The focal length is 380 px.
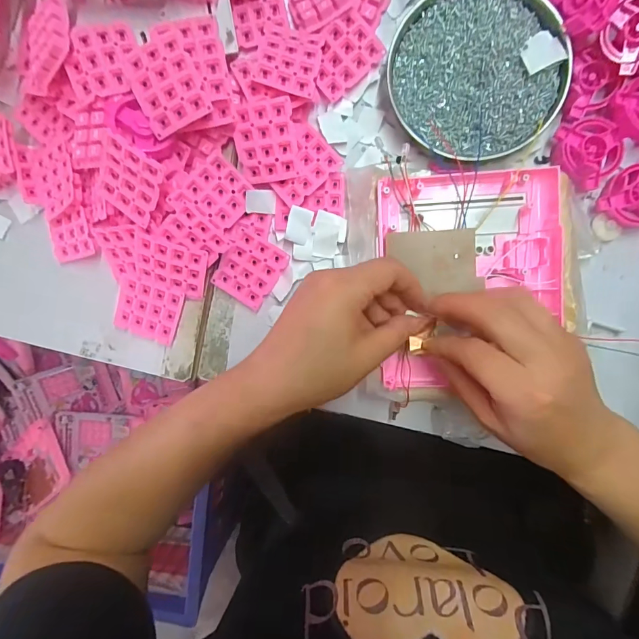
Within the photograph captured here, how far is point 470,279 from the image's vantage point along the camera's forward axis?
297 millimetres

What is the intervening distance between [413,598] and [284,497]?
0.213 m

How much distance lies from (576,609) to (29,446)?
86.5 cm

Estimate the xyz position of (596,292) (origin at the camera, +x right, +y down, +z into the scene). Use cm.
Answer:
(23.6, -2.3, 32.7)

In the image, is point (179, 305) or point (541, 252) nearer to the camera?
point (541, 252)

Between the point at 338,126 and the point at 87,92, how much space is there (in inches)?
7.89

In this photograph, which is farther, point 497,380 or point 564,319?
point 564,319

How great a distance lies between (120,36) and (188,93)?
84mm

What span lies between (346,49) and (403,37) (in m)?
0.046

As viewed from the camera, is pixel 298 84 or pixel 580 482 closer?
pixel 580 482

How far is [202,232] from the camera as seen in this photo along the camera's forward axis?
317 millimetres

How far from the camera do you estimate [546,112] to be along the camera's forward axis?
302mm

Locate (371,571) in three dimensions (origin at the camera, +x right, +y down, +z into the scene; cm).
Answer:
(3.2, 15.2, 23.2)

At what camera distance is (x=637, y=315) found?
32.1 cm

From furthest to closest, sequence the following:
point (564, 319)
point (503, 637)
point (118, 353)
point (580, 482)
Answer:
point (118, 353) → point (564, 319) → point (580, 482) → point (503, 637)

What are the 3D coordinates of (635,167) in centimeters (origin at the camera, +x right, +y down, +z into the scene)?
(25.0, -12.0, 30.3)

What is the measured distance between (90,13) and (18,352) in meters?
0.630

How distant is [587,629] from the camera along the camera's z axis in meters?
0.243

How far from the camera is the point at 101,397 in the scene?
0.805 metres

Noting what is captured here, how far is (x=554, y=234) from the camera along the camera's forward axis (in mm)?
287

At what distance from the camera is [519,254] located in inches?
11.77

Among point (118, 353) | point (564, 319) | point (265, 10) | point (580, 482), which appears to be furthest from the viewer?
point (118, 353)

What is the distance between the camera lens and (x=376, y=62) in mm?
322
